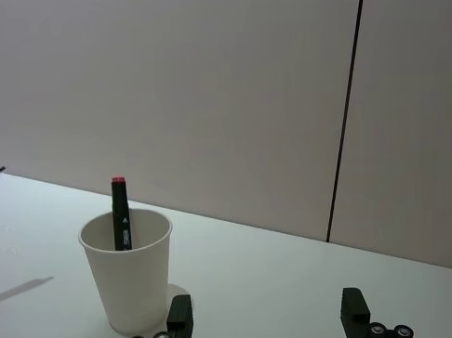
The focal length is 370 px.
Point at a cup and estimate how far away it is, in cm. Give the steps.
Pixel: (130, 278)
Edges: (95, 283), (169, 256)
Apparent size = sqrt((169 - 95)^2 + (283 - 256)^2) = 79 px
Physical size: about 7.4 cm
Depth = focal length * physical size / apparent size = 370 * 7.4 / 79 = 34.7 cm
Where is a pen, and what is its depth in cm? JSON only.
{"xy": [122, 227], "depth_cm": 38.6}
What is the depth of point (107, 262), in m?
0.33
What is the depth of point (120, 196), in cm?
39.0
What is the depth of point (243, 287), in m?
0.47
